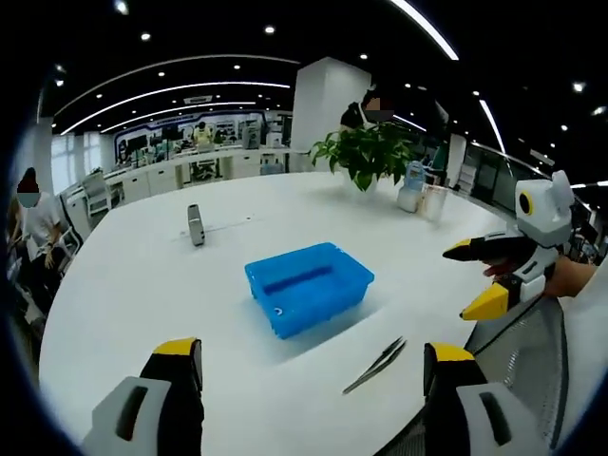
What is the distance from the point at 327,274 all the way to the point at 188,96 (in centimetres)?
512.1

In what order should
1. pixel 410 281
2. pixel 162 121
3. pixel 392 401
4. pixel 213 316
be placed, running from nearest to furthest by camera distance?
pixel 392 401
pixel 213 316
pixel 410 281
pixel 162 121

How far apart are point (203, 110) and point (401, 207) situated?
17.136ft

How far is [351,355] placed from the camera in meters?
0.234

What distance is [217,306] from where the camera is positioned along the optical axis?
11.20 inches

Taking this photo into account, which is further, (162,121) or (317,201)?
(162,121)

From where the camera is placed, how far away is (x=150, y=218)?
53.5 cm

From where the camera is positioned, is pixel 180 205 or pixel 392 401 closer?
pixel 392 401

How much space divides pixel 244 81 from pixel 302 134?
6.670ft

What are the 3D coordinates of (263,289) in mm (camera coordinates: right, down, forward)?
(-85, 74, 319)

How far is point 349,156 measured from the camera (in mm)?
662

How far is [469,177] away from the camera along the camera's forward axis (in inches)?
143.08

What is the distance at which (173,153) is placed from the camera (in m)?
3.299

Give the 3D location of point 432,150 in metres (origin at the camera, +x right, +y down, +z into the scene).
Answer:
(2.919, -2.335, 3.956)

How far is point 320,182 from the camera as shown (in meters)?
0.968

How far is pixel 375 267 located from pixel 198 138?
4.516 meters

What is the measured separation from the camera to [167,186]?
5.994ft

